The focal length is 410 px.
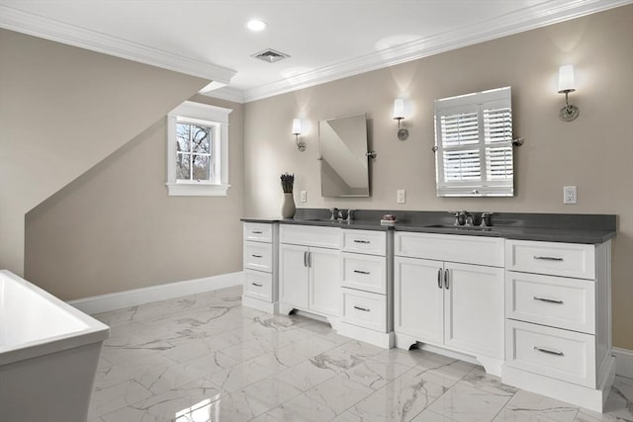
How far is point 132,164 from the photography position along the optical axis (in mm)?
4254

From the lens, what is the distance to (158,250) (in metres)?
4.50

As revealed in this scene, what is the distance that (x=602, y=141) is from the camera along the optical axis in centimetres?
266

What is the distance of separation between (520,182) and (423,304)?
1134 mm

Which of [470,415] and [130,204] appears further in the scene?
[130,204]

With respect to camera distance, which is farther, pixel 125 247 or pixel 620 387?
pixel 125 247

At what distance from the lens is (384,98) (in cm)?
379

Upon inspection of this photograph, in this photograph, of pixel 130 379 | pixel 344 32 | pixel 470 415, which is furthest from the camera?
pixel 344 32

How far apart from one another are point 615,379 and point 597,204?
3.60 ft

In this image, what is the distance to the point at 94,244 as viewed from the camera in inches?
157

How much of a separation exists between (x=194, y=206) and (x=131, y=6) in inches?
93.3

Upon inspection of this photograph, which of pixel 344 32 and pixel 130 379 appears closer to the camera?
pixel 130 379

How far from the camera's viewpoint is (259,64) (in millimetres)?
4121

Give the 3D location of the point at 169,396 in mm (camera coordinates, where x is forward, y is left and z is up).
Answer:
(2328, 828, -1049)

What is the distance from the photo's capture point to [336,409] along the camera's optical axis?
2.19 meters

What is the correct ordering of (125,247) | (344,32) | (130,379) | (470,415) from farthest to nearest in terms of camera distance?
(125,247) > (344,32) > (130,379) > (470,415)

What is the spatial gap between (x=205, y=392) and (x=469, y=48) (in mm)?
3096

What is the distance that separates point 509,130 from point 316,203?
2052 mm

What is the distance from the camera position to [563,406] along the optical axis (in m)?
2.22

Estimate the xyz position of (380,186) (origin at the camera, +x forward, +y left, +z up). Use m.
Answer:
(3.83, -0.59, 0.23)

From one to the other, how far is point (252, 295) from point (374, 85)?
2.37m

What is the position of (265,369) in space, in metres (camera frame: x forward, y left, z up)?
(2.71, 0.33, -1.04)

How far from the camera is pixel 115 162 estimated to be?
13.5ft
